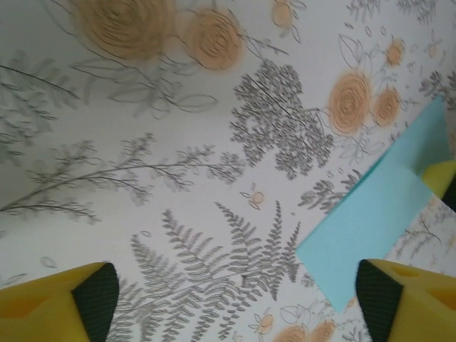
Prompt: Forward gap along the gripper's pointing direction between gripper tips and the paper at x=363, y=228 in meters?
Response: 0.120

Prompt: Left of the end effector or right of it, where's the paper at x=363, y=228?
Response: right

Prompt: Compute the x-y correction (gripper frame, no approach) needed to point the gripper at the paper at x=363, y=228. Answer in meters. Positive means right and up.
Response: (0.110, -0.073)

